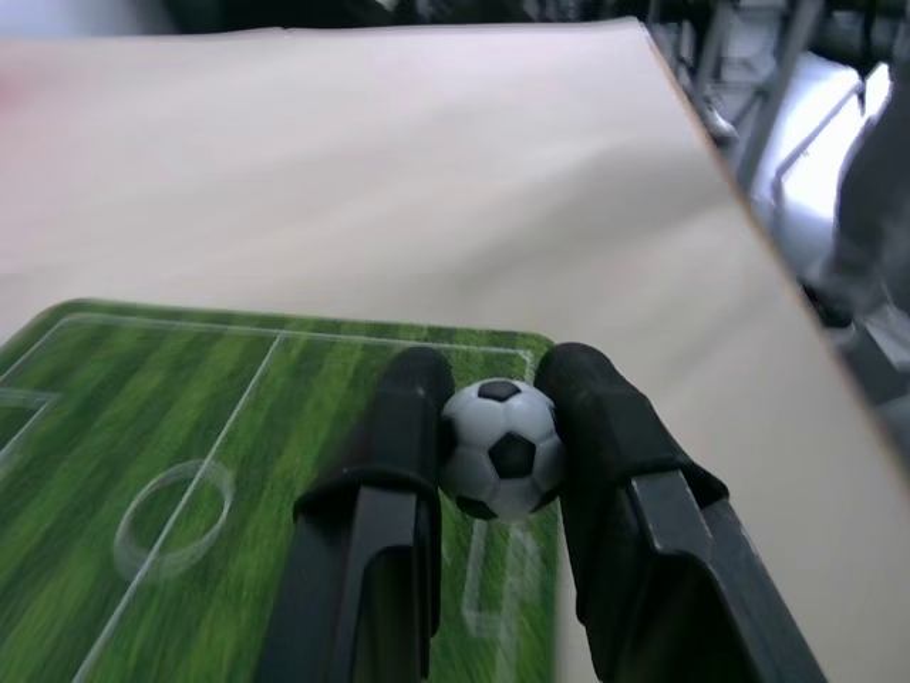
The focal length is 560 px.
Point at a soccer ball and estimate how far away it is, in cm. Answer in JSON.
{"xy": [501, 448], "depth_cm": 7.9}
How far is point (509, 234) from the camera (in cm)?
29.8
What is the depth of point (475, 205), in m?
0.324
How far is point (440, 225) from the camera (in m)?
0.309
